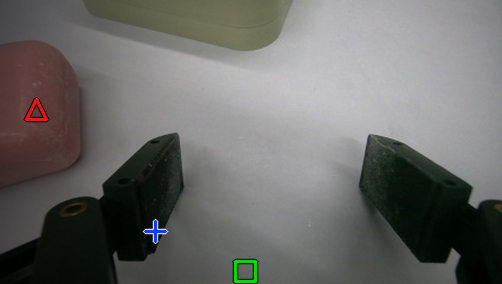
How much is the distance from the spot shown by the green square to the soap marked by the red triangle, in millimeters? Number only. 92
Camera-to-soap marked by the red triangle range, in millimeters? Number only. 89
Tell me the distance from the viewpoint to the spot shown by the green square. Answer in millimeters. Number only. 89
